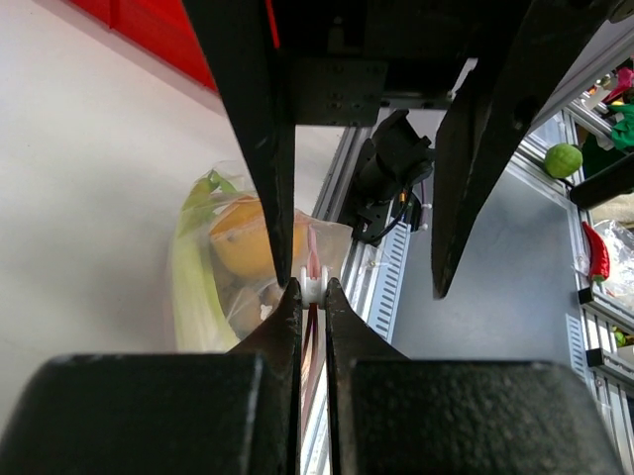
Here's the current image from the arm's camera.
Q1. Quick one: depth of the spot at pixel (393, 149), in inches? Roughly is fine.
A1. 20 in

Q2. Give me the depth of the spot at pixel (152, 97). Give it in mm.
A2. 520 mm

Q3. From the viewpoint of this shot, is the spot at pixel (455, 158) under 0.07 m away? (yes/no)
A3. no

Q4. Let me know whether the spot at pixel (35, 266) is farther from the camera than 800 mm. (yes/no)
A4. no

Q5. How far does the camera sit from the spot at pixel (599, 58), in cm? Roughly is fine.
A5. 64 cm

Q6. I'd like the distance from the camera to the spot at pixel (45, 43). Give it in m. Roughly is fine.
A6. 0.49 m

